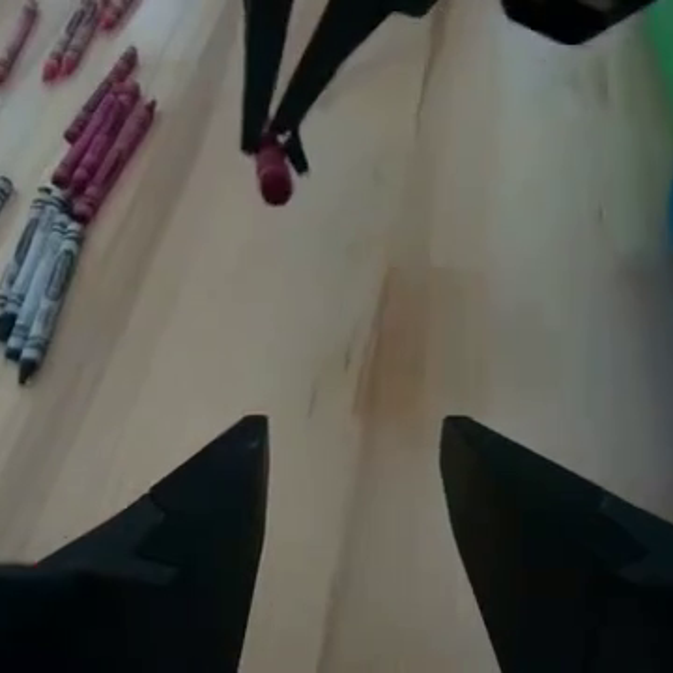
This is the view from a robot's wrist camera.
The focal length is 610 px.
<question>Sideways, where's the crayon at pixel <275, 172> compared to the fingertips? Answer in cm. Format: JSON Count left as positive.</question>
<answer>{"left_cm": 1.9}</answer>
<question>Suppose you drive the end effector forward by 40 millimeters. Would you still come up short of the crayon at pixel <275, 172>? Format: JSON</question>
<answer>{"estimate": true}</answer>
